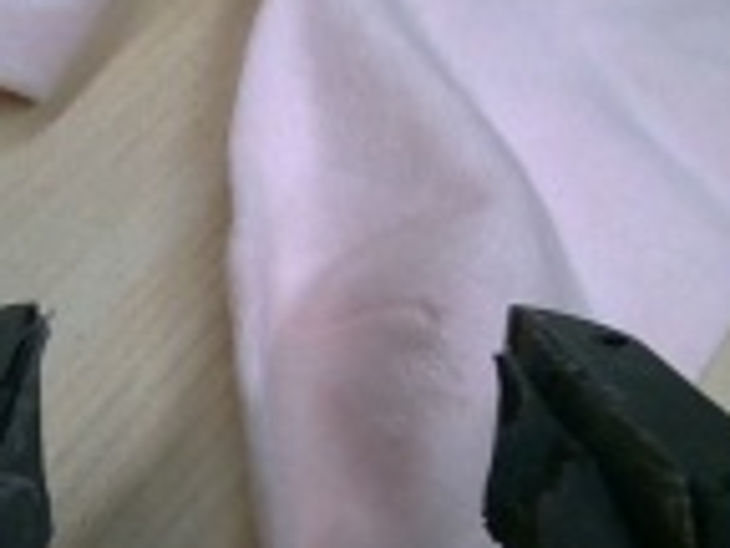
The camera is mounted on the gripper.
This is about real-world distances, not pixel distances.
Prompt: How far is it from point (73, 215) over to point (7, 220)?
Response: 0.8 cm

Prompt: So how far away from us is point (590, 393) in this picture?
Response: 8.8 cm

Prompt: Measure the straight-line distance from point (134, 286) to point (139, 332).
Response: 0.6 cm

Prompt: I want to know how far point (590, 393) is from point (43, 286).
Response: 6.8 cm

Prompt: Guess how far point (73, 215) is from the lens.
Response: 13.2 cm

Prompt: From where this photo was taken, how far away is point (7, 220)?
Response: 12.8 cm

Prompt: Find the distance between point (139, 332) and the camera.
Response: 13.0 cm

